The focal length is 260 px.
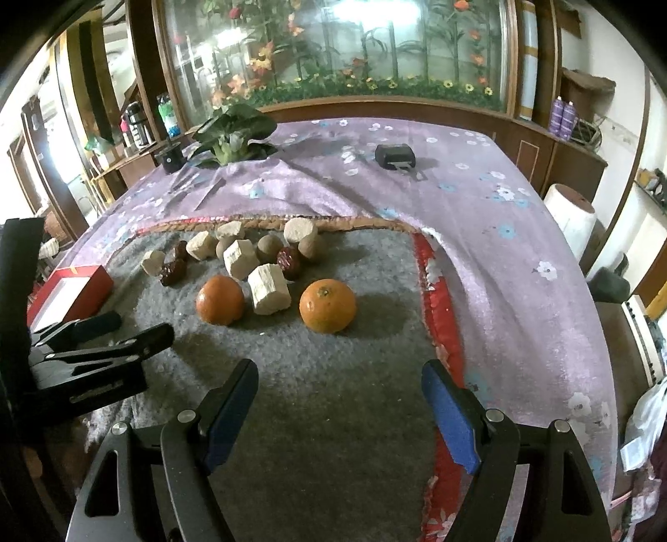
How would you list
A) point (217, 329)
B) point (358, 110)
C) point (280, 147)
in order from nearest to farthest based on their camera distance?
1. point (217, 329)
2. point (280, 147)
3. point (358, 110)

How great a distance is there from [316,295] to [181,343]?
11.1cm

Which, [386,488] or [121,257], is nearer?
[386,488]

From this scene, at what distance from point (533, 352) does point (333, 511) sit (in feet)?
0.51

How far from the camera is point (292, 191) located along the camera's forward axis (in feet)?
0.89

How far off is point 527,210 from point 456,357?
0.22m

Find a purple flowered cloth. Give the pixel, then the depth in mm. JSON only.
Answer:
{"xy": [480, 217], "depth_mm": 230}

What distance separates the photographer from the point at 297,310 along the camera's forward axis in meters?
0.17

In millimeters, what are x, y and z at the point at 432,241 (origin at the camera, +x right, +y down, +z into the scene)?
(81, -46, 202)

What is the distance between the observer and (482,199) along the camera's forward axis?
249 millimetres

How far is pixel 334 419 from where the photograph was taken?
0.12m

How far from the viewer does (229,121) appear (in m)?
0.32

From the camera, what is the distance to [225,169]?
14.23 inches

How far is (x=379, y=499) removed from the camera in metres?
0.10

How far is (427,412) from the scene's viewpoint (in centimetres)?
12.0

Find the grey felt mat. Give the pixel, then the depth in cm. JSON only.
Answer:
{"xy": [333, 417], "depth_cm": 12.6}

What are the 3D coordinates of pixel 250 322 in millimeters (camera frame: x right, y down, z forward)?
(-59, 18, 171)

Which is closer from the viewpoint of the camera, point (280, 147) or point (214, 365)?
point (214, 365)

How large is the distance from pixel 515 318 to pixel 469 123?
49.49 inches
